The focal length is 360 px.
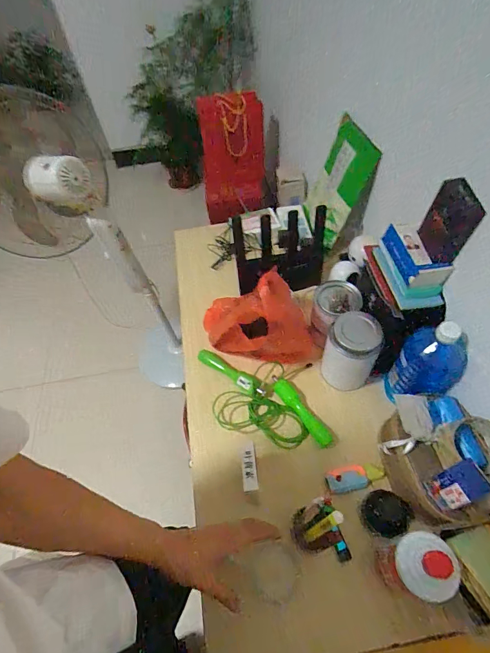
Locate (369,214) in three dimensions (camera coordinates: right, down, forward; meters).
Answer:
(0.305, -0.275, 0.883)

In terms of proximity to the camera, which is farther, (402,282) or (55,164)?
(55,164)

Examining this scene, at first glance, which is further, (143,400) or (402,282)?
(143,400)

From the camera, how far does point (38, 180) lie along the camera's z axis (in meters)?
0.90

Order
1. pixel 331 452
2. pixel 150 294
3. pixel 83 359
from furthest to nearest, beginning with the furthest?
pixel 83 359 > pixel 150 294 > pixel 331 452

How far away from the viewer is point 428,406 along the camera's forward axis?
612 mm

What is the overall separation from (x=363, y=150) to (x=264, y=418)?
0.64 meters

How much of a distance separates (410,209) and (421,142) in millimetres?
139

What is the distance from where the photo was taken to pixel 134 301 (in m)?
1.38

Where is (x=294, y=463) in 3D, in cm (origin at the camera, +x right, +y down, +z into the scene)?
(10.9, 29.8, 78.0)

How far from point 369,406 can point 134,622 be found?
0.56m

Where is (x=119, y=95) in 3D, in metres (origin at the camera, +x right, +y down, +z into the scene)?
(-0.239, -0.442, 0.688)

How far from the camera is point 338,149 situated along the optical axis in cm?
90.6

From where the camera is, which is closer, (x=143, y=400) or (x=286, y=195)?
(x=286, y=195)

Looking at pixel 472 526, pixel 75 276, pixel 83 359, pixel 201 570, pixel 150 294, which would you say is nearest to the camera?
pixel 201 570

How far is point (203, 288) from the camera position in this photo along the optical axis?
1.09m

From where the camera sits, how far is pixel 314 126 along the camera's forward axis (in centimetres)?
119.9

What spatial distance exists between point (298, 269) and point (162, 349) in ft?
2.92

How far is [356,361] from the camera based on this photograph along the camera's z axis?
2.499 ft

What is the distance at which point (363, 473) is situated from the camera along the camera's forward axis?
660 mm

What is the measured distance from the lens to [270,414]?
73.1 centimetres

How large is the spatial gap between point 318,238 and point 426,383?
1.557 feet

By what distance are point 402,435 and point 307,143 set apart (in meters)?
1.06
